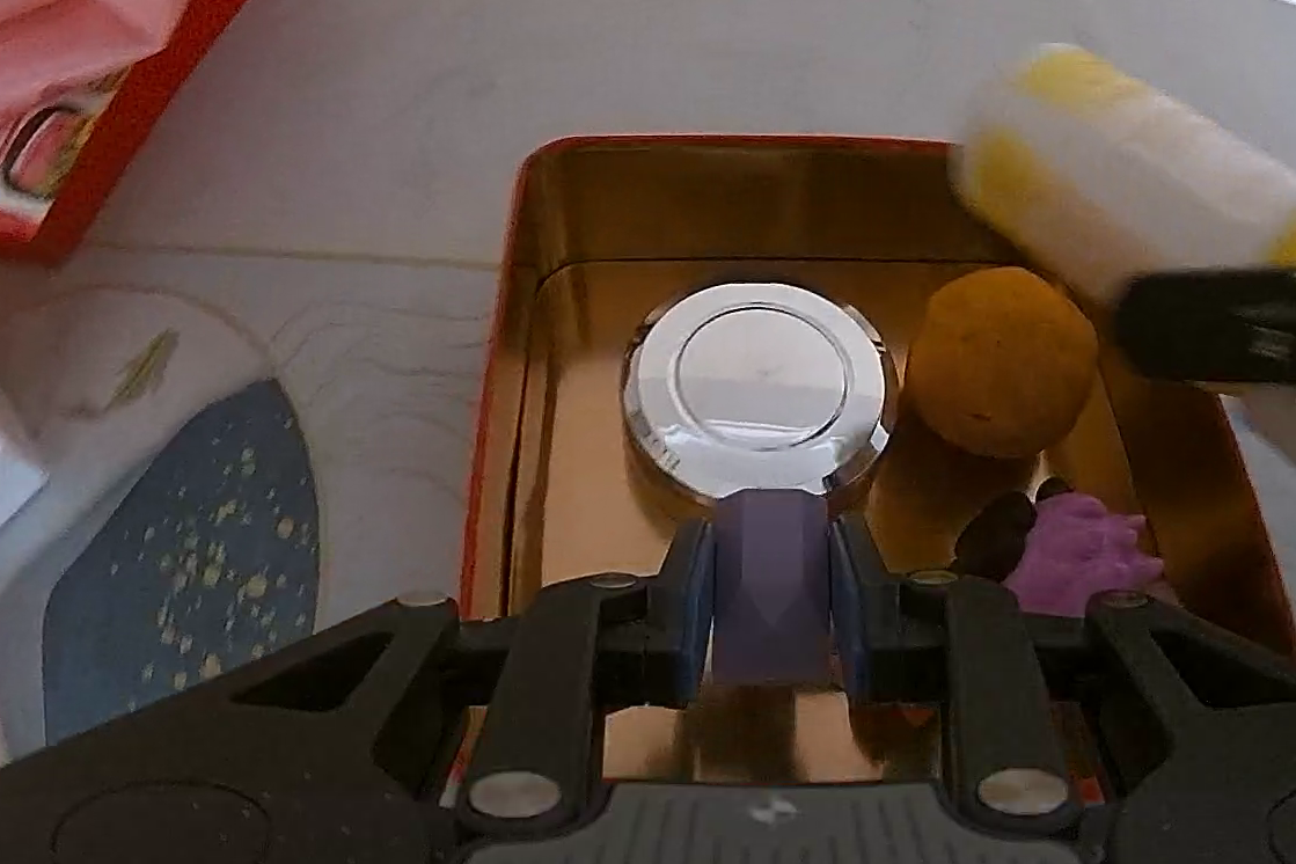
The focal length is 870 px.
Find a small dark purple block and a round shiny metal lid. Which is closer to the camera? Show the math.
Small dark purple block: at (756, 571), depth ≈ 12.4 cm
Round shiny metal lid: at (751, 382), depth ≈ 23.1 cm
Depths: 12.4 < 23.1
Closer: small dark purple block
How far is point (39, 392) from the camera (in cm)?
23.4
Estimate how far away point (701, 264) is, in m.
0.283
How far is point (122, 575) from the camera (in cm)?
20.2
